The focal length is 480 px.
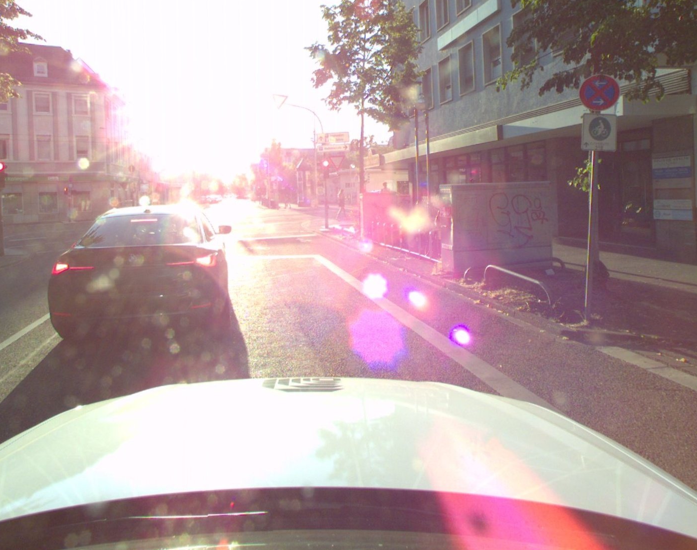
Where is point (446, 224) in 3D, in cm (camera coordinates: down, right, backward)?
(-98, 178, -931)

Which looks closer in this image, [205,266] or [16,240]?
[205,266]

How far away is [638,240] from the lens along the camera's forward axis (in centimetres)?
1250

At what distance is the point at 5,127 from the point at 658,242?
41325mm

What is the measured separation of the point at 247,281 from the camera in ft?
28.4

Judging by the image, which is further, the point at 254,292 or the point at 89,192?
the point at 89,192

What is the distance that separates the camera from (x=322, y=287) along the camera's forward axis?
818 cm

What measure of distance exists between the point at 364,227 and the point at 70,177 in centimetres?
3016

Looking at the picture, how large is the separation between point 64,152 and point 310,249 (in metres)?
32.7

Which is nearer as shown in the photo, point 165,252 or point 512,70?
point 165,252

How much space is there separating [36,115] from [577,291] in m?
41.3

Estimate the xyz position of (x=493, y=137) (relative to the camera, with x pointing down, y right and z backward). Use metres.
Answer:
(-3.74, 3.89, -13.34)

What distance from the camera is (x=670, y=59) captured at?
528 centimetres

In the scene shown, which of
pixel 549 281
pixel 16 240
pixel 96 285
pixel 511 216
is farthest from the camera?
pixel 16 240

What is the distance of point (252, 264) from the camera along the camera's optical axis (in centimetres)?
1106

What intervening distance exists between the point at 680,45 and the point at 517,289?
351 centimetres

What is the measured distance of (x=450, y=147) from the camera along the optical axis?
15.9 meters

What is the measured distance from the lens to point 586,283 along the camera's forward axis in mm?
7147

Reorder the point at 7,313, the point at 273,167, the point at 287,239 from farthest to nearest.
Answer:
the point at 273,167 > the point at 287,239 > the point at 7,313

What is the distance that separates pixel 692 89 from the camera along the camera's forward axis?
966cm

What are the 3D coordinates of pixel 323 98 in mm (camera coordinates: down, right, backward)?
(-5843, -906, -15590)

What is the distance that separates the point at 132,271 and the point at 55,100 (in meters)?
39.9

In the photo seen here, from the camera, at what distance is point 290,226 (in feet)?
80.3
